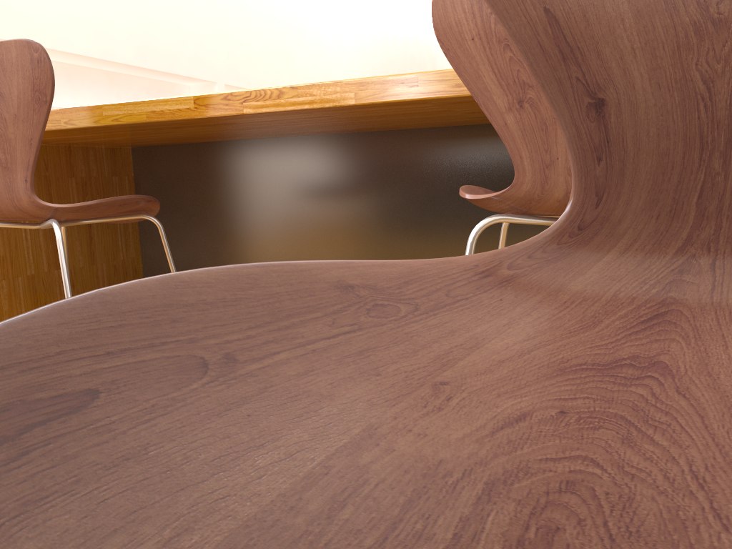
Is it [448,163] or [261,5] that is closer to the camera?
[448,163]

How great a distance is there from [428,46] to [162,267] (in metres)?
7.24

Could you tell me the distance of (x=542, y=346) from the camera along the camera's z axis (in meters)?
0.21

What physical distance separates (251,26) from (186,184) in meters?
2.70

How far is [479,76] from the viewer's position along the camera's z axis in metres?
0.83

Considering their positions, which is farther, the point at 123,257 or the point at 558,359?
the point at 123,257

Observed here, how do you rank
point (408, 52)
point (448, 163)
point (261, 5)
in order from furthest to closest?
1. point (408, 52)
2. point (261, 5)
3. point (448, 163)

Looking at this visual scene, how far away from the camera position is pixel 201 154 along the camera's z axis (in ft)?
7.17

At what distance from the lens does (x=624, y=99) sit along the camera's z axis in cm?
25

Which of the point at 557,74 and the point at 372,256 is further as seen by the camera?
the point at 372,256

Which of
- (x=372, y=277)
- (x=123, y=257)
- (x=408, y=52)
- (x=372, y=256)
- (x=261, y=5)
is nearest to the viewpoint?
(x=372, y=277)

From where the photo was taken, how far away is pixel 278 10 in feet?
15.9

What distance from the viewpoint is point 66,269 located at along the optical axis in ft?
3.99

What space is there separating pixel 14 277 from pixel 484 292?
1937mm

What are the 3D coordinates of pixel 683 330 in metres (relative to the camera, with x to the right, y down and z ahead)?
(0.11, 0.02, 0.21)

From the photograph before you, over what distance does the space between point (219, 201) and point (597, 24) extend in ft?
6.68

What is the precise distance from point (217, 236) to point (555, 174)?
5.18ft

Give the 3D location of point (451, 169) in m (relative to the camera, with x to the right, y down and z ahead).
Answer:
(0.25, -0.31, 1.88)

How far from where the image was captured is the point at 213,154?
7.11 ft

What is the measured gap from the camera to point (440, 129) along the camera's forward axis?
73.7 inches

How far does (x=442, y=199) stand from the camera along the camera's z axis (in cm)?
190

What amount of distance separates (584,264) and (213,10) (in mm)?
4311

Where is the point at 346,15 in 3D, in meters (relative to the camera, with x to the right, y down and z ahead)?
(-0.19, -2.47, 6.04)
